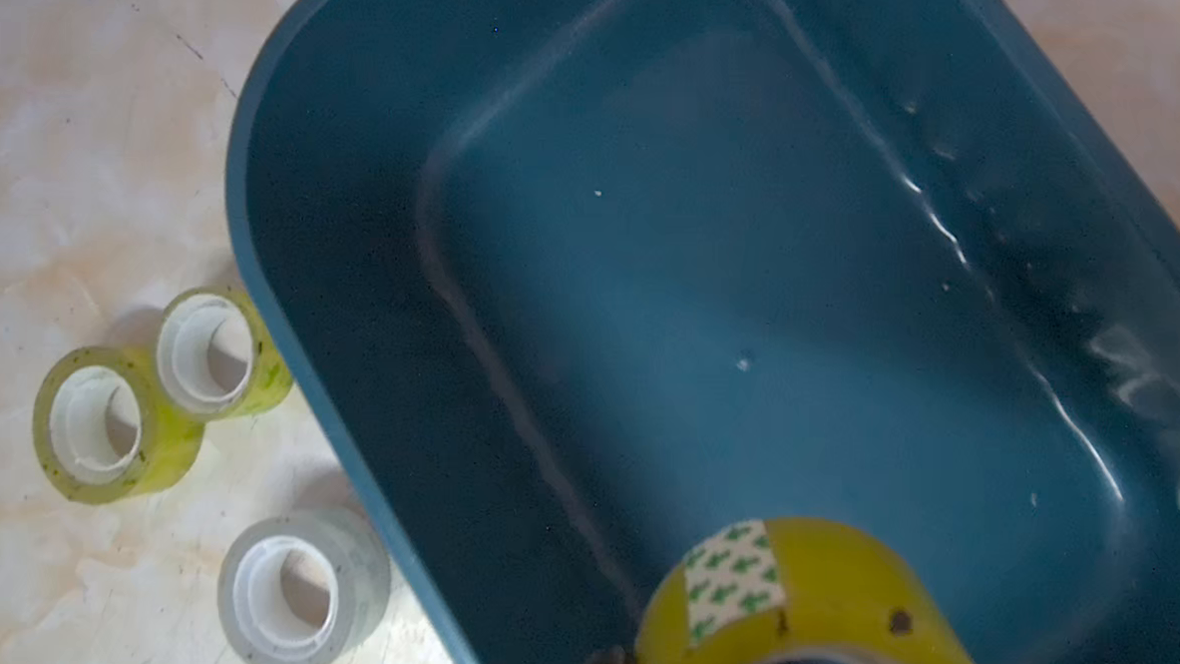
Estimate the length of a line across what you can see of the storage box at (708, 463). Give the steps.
Real size ≈ 16.7 cm
Edges: (453, 657), (1118, 153)
Size in pixels = √((1118 - 453)² + (657 - 153)²) = 834 px
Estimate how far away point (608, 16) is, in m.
0.210
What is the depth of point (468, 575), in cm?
15.3
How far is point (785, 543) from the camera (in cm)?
8.6
